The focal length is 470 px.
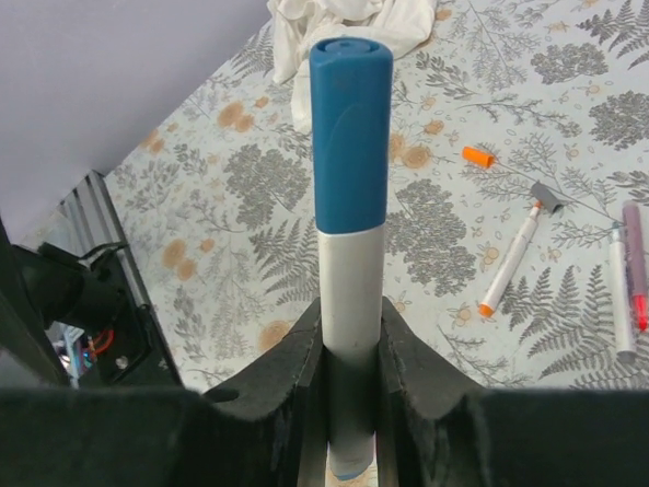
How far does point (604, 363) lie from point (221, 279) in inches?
15.61

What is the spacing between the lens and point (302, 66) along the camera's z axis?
23.66 inches

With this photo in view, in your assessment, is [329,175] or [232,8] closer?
[329,175]

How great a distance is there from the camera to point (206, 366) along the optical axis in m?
0.51

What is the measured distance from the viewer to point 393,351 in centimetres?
9.6

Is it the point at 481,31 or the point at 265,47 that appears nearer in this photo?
the point at 481,31

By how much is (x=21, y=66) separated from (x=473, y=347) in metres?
0.70

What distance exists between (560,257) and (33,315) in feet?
1.18

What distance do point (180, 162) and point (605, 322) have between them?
581mm

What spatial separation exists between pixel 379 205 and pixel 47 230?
84.3 cm

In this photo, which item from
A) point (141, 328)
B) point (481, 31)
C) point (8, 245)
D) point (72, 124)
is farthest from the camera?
point (72, 124)

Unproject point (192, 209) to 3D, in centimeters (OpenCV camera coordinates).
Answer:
(-17.4, -4.5, 64.0)

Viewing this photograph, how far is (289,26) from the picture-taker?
613 millimetres

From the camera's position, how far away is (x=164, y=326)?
1.863 feet

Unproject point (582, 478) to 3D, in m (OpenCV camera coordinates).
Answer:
(0.017, 0.015, 0.029)

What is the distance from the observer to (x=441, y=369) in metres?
0.09

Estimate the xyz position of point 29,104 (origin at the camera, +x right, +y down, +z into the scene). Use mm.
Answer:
(-426, -201, 710)

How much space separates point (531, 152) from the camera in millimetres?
432

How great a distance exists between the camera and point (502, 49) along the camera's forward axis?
50.1 centimetres

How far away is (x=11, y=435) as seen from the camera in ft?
0.11

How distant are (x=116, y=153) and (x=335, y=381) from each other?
810 mm

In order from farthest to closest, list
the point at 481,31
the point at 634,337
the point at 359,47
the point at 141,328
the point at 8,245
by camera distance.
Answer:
the point at 141,328 > the point at 481,31 > the point at 634,337 > the point at 8,245 > the point at 359,47
